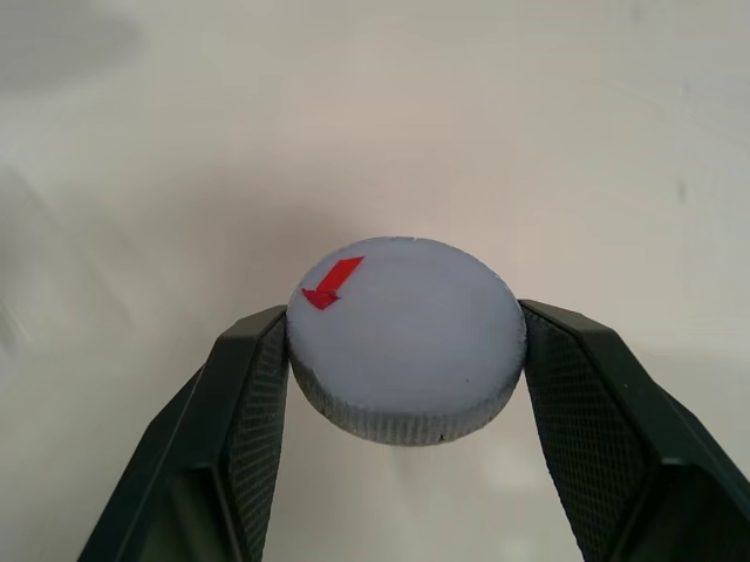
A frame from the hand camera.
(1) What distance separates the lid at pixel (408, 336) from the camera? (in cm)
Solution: Close to 9 cm.
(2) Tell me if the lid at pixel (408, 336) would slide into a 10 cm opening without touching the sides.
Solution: Yes.
